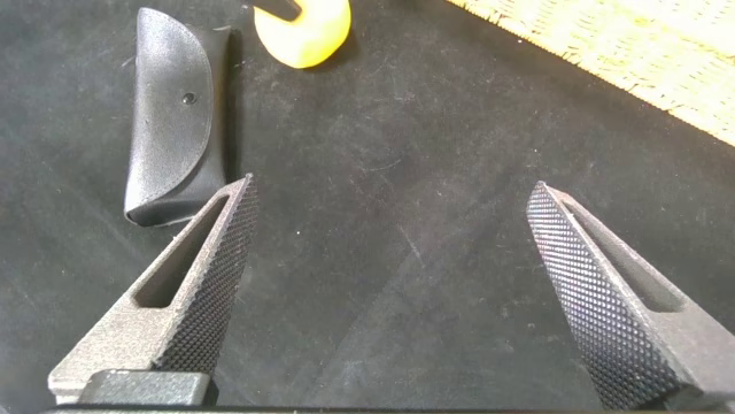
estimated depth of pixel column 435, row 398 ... 240 mm.
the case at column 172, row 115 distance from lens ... 275 mm.
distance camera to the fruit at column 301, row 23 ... 268 mm.
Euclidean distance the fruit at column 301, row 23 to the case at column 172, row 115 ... 116 mm.
